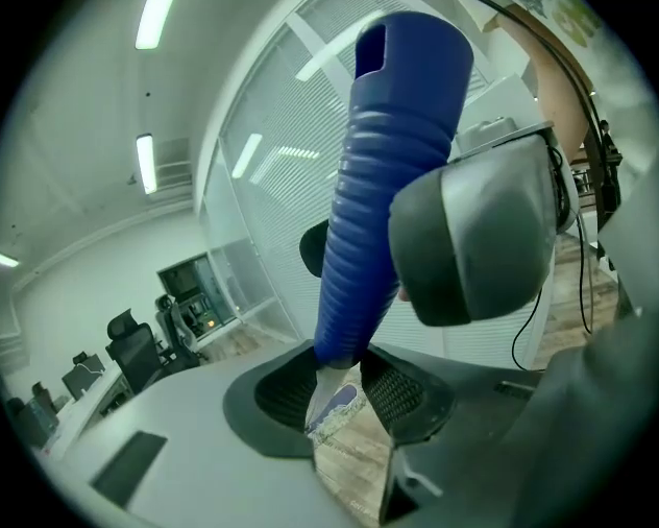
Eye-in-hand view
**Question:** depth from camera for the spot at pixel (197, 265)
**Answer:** 10.6 feet

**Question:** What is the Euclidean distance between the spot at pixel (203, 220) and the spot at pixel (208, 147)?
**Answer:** 5.3 feet

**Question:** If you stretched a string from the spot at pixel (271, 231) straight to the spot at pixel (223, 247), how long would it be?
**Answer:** 5.3 feet

